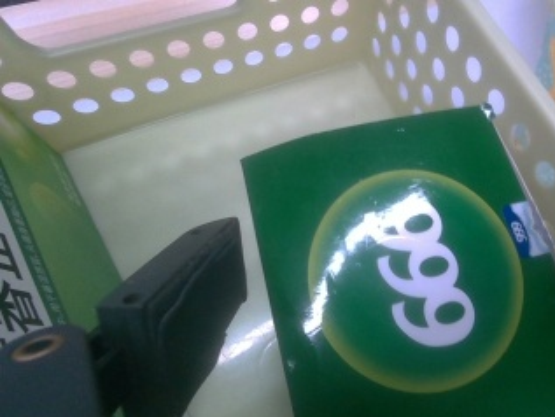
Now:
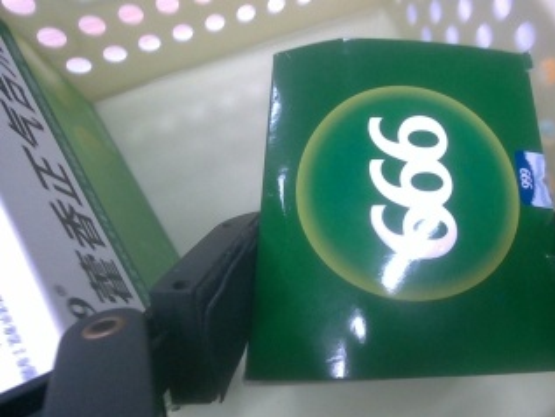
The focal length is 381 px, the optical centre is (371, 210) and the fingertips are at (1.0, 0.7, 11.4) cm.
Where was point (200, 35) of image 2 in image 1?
[176, 88]
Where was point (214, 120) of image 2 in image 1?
[188, 170]
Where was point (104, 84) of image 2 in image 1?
[73, 135]
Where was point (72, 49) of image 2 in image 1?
[40, 102]
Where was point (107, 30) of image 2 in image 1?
[77, 84]
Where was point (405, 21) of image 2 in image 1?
[384, 76]
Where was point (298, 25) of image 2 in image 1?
[280, 76]
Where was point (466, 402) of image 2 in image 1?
out of view
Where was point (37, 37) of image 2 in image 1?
[2, 91]
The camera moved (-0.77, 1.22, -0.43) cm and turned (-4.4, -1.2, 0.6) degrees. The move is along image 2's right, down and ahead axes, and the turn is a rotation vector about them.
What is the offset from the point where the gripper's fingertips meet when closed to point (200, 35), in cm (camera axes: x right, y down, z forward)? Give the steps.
Same point in image 1: (176, 88)
Lens distortion: small
Corrected for the turn = (176, 88) rotated by (4.4, 1.2, -0.6) degrees = (179, 58)
Parallax in y = 58 - 35 = 23 px
Pixels from centre = 58 - 210 = -152 px
Depth = (focal length * move down - pixels from centre * move ahead) / parallax = (381 * 1.22 - (-152) * (-0.43)) / 23 = (464.82 - 65.36) / 23 = 399.46 / 23 = 17.4 cm
Right of the camera = (x - centre x) * depth / focal length = (200 - 371) * 17.4 / 381 = -7.8 cm
Down from the camera = (y - centre y) * depth / focal length = (35 - 210) * 17.4 / 381 = -8.0 cm
Offset = (right, down, depth) - fingertips = (-7.8, -8.0, 17.4) - (1.0, 0.7, 11.4) = (-8.8, -8.7, 6.0) cm
Between the fingers? no
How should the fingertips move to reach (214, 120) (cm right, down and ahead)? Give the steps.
Same point in image 1: (188, 170)
Lens distortion: small
Corrected for the turn = (188, 170) rotated by (4.4, 1.2, -0.6) degrees = (195, 143)
Parallax in y = 143 - 120 = 23 px
Pixels from centre = 143 - 210 = -67 px
Depth = (focal length * move down - pixels from centre * move ahead) / parallax = (381 * 1.22 - (-67) * (-0.43)) / 23 = (464.82 - 28.81) / 23 = 436.01 / 23 = 19.0 cm
Right of the camera = (x - centre x) * depth / focal length = (214 - 371) * 19.0 / 381 = -7.8 cm
Down from the camera = (y - centre y) * depth / focal length = (120 - 210) * 19.0 / 381 = -4.5 cm
Offset = (right, down, depth) - fingertips = (-7.8, -4.5, 19.0) - (1.0, 0.7, 11.4) = (-8.8, -5.2, 7.6) cm
Between the fingers? no
